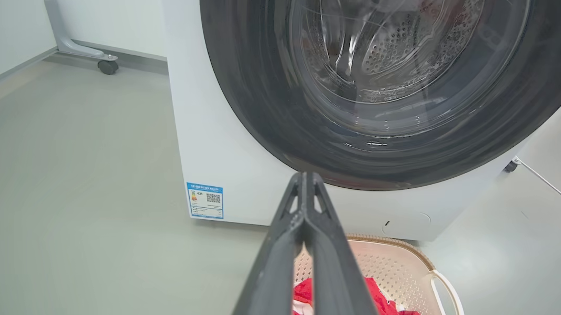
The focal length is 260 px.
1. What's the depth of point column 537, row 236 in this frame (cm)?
71.6 cm.
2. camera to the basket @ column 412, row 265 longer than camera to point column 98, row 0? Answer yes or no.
No.
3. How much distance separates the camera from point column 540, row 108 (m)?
0.311 m.
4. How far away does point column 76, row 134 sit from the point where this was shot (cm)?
74.0 cm.
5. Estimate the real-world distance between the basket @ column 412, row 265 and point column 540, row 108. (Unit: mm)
325 mm.
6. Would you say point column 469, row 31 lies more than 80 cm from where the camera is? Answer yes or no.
No.
